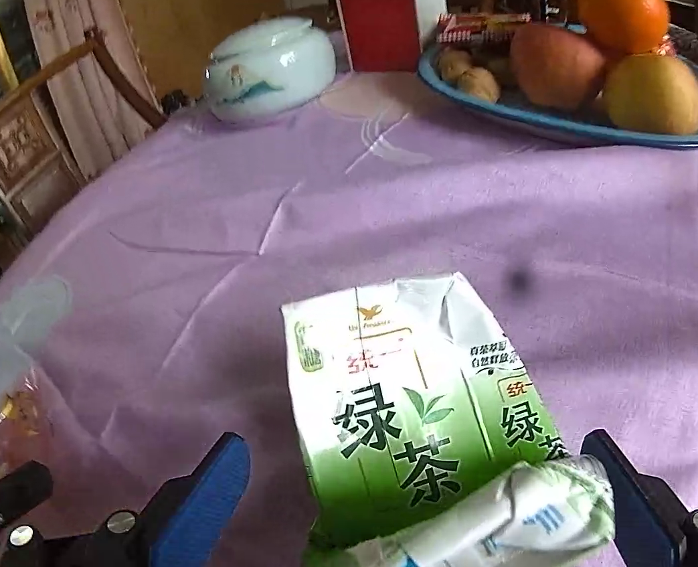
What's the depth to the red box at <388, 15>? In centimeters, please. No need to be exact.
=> 36cm
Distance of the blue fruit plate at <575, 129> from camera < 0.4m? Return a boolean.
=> true
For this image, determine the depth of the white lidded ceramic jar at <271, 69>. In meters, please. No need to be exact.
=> 0.34m
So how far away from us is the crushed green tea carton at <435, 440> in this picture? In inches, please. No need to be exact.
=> 4in
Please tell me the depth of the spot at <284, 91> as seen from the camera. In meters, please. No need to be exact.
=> 0.35m
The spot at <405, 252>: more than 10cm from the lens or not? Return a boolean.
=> true
